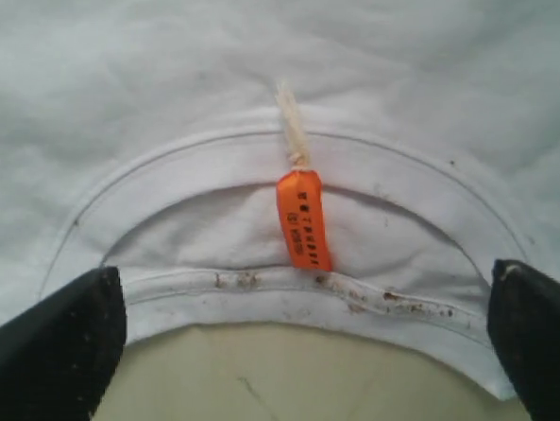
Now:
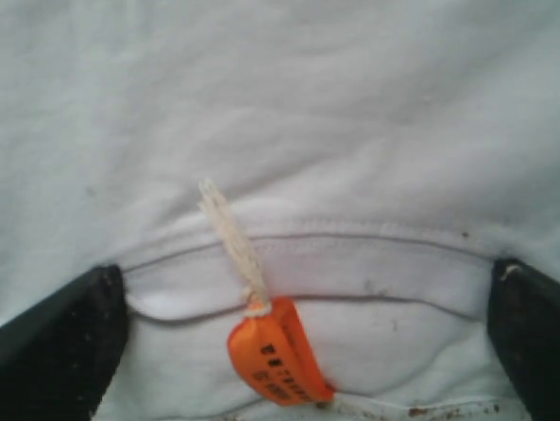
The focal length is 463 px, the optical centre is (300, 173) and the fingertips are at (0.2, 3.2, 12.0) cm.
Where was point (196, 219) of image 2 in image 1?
[269, 111]
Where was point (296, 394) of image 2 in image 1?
[309, 249]
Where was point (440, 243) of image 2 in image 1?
[434, 165]
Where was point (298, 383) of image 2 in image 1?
[314, 236]
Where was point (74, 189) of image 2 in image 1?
[190, 71]
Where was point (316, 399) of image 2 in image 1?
[320, 266]
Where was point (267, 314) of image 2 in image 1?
[308, 171]
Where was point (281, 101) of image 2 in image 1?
[344, 38]
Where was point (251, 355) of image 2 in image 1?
[291, 197]
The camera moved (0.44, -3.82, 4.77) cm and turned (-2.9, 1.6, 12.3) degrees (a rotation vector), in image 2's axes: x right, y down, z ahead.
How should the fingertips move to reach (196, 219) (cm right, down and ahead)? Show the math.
Same point in image 1: (269, 111)
Lens distortion: small
With the camera's turn undone = (269, 111) rotated by (2.9, -1.6, -12.3) degrees = (241, 96)
Disparity in y = 96 − 219 = -123 px
Pixels from centre = 96 − 173 = -77 px
Depth = (focal length × move down − pixels from centre × move ahead) / disparity = (463 × (-3.82) − (-77) × 4.77) / (-123) = (-1768.66 − (-367.29)) / (-123) = -1401.37 / (-123) = 11.4 cm
Right of the camera = (x − centre x) × depth / focal length = (196 − 300) × 11.4 / 463 = -2.6 cm
Down from the camera = (y − centre y) × depth / focal length = (219 − 173) × 11.4 / 463 = 1.1 cm
Offset = (right, down, depth) − fingertips = (-2.6, 1.1, 11.4) − (0.2, 3.2, 12.0) = (-2.8, -2.1, -0.6) cm
Is that point where the fingertips would close? no
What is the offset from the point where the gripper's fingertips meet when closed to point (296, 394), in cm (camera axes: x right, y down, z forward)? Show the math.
Same point in image 1: (309, 249)
Lens distortion: small
With the camera's turn undone = (309, 249) rotated by (2.9, -1.6, -12.3) degrees = (310, 223)
Disparity in y = 223 − 394 = -171 px
Pixels from centre = 223 − 173 = 50 px
Depth = (focal length × move down − pixels from centre × move ahead) / disparity = (463 × (-3.82) − 50 × 4.77) / (-171) = (-1768.66 − 238.5) / (-171) = -2007.16 / (-171) = 11.7 cm
Right of the camera = (x − centre x) × depth / focal length = (296 − 300) × 11.7 / 463 = -0.1 cm
Down from the camera = (y − centre y) × depth / focal length = (394 − 173) × 11.7 / 463 = 5.6 cm
Offset = (right, down, depth) − fingertips = (-0.1, 5.6, 11.7) − (0.2, 3.2, 12.0) = (-0.3, 2.4, -0.3) cm
Is that point where the fingertips would close? no
